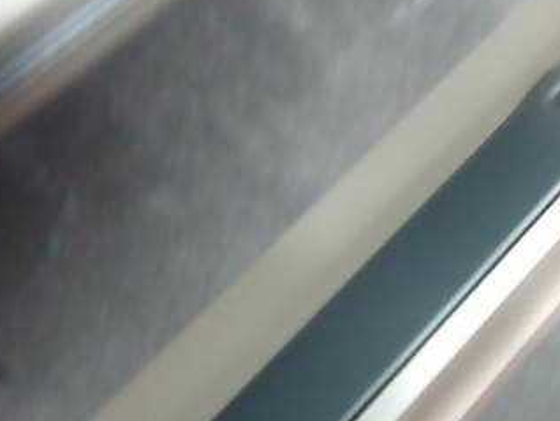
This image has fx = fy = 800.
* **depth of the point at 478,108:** 15 cm
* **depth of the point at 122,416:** 16 cm
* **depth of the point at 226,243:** 28 cm
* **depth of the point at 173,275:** 27 cm
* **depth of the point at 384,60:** 30 cm
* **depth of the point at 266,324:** 15 cm
